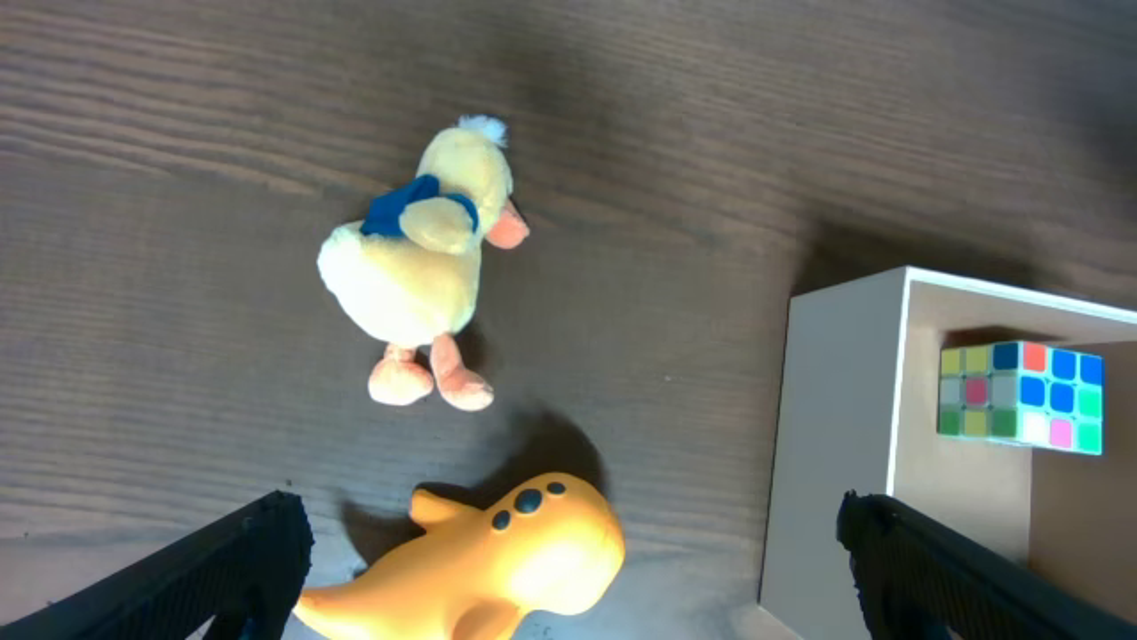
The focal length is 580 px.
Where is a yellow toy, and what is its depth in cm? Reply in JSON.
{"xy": [519, 559], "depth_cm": 25.8}
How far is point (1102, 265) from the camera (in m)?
0.408
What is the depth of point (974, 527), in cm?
36.4
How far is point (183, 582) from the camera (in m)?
0.068
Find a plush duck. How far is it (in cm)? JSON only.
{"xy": [400, 258], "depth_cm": 26.2}
